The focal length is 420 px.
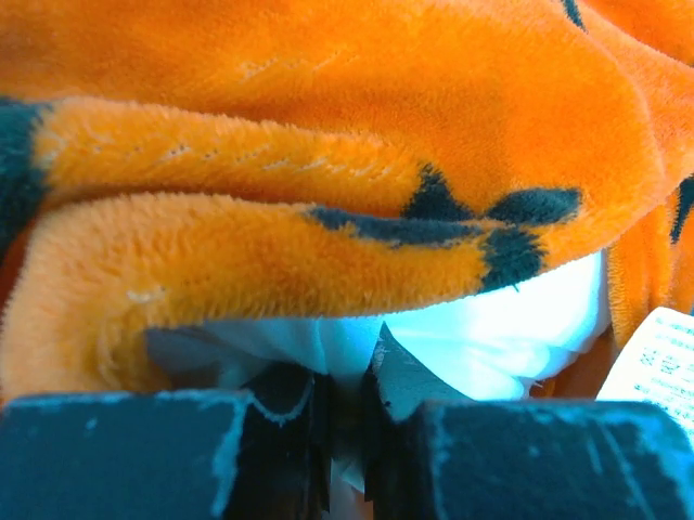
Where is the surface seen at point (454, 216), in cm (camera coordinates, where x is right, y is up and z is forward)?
(2.2, 0.9, 9.3)

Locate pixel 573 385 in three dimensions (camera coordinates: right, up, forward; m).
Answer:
(0.080, -0.046, 0.153)

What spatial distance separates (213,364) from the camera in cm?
9.4

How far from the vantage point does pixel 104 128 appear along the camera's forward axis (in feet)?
0.244

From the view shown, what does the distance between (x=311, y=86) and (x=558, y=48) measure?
0.199 ft

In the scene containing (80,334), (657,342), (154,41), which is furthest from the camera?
(657,342)

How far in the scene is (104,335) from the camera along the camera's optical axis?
74 mm

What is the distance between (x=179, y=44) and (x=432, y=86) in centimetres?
5.8

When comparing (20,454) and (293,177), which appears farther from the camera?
(293,177)

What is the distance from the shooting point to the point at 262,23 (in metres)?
0.092

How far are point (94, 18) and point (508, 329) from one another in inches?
5.66

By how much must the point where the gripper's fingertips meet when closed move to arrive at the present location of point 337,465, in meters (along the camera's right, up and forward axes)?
(-0.001, -0.031, -0.047)

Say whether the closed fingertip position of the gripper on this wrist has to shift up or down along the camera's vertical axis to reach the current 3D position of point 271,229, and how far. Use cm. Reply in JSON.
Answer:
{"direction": "up", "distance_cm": 2.5}

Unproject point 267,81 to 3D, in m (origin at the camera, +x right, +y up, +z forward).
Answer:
(-0.019, 0.040, 0.095)

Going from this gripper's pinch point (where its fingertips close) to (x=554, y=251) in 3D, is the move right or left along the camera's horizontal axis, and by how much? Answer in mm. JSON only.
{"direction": "right", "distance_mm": 45}

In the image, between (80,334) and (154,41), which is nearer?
(80,334)

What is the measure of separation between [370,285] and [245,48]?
0.060 meters

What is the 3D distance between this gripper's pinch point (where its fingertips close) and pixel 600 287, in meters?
0.092

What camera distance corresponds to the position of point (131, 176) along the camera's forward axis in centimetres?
7.7

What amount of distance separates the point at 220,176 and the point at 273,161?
0.034ft

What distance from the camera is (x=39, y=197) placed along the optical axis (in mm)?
75

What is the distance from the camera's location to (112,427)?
0.033 m

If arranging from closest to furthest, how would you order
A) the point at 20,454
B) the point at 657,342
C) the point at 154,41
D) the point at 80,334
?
the point at 20,454
the point at 80,334
the point at 154,41
the point at 657,342

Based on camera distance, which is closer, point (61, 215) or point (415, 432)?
point (415, 432)

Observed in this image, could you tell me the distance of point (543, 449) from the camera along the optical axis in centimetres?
3.2

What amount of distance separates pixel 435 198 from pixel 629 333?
106 millimetres

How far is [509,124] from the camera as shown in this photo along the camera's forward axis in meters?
0.100
